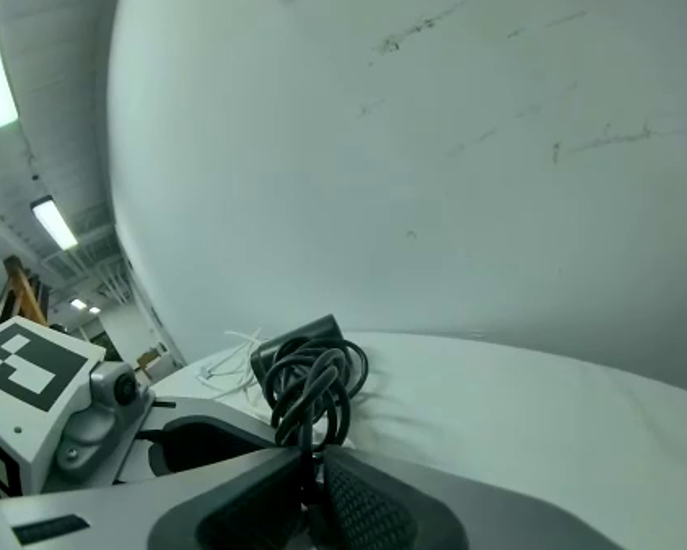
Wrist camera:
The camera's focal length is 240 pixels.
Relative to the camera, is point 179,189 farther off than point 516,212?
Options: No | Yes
Yes

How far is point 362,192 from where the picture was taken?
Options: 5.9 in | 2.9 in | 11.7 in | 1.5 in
11.7 in

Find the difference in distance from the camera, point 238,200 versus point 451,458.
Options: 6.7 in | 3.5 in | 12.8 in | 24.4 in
12.8 in

